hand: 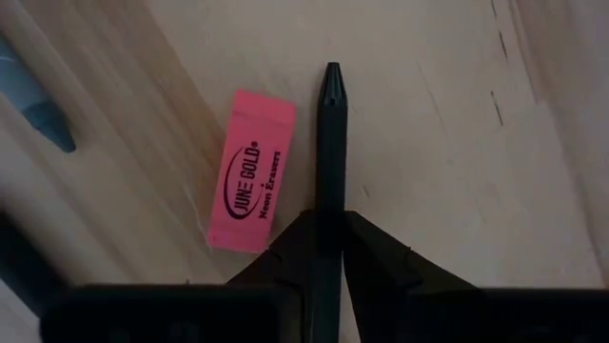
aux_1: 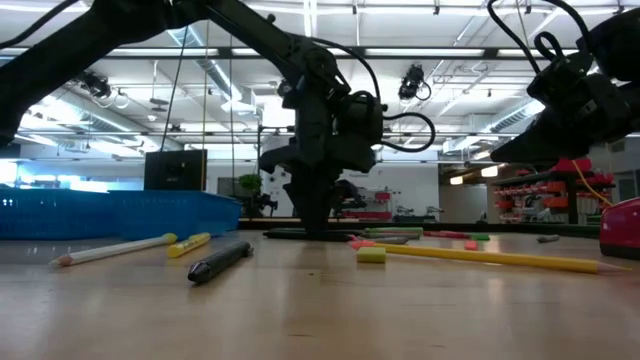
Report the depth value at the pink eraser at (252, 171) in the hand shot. About 85 mm
